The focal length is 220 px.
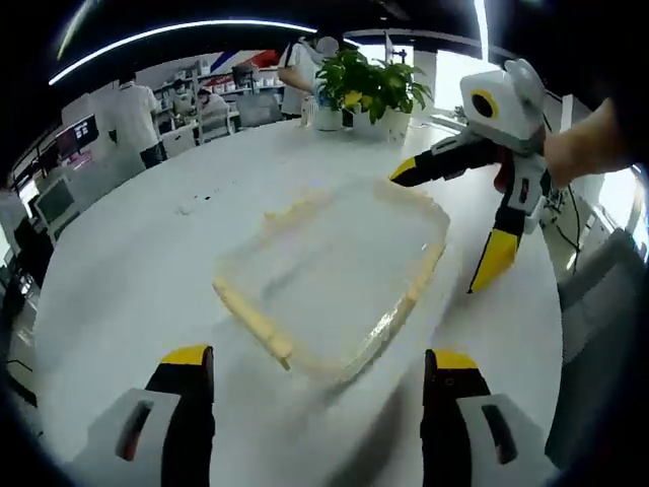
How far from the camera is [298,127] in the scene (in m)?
0.83

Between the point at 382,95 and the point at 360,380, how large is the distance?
0.70 m

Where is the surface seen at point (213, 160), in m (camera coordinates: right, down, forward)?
(-0.321, -0.264, 0.537)

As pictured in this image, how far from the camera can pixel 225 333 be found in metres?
0.16

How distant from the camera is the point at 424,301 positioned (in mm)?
183

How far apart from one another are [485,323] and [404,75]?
671mm

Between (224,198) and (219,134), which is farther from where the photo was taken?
(219,134)

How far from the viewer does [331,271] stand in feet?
0.71

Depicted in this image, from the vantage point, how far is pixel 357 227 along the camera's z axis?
0.877ft

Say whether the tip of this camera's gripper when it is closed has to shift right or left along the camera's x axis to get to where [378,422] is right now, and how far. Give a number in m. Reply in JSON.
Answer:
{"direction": "right", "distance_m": 0.041}

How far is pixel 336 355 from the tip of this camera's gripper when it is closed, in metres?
0.04

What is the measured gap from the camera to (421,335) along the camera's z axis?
15.8 centimetres

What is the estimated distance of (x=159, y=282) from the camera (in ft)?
0.66

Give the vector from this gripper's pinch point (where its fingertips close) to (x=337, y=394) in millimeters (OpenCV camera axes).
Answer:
(13, 51, 3)

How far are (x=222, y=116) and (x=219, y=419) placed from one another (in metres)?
3.51

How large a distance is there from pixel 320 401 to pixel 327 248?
0.523 ft

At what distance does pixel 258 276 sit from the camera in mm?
210

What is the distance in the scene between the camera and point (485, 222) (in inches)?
11.08

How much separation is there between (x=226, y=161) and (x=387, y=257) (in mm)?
504

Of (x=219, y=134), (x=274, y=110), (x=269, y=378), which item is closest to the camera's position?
(x=269, y=378)

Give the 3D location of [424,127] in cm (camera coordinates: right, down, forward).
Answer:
(59.6, -71.8, 100.0)

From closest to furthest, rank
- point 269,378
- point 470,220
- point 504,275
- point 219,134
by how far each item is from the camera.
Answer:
point 269,378, point 504,275, point 470,220, point 219,134

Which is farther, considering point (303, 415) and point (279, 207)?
point (279, 207)

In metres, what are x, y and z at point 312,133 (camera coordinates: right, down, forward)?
(-0.035, -0.430, 0.708)

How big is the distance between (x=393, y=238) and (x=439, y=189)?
208 mm

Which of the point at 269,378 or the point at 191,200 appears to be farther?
the point at 191,200

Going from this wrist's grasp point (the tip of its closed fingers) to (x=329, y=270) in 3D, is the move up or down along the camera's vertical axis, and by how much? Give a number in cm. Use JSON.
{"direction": "up", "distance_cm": 3.0}
